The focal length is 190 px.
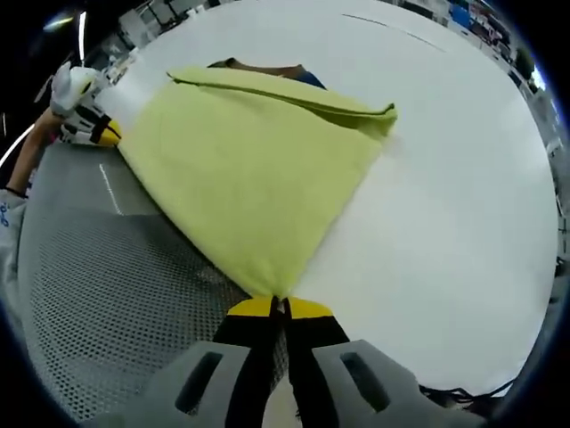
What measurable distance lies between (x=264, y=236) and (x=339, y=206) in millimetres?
55

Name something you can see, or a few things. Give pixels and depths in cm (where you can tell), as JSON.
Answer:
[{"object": "mat", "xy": [107, 294]}, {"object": "brown strip", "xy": [263, 68], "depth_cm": 19.5}, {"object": "white table", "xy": [445, 232]}, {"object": "garment", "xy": [258, 169], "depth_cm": 14.2}]

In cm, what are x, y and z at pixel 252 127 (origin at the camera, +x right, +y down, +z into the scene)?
(-2.6, -8.0, 15.8)

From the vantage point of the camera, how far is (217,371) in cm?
4.4

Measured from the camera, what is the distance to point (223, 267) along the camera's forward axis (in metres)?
0.13

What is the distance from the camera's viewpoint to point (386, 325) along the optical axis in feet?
0.33

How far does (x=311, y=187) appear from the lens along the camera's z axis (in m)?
0.13

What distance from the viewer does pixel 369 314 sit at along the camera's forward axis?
0.349ft

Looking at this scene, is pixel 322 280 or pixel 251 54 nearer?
pixel 322 280

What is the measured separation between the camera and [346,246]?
4.81 inches

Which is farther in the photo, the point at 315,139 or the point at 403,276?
the point at 315,139

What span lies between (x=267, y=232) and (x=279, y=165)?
2.02 inches

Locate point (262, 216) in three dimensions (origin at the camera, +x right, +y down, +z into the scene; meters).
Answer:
(-0.013, 0.001, 0.129)

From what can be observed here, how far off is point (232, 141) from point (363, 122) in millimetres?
117

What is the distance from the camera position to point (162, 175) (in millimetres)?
165

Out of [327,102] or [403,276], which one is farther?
[327,102]

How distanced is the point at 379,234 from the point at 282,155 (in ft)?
0.30

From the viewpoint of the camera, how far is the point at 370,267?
115 millimetres
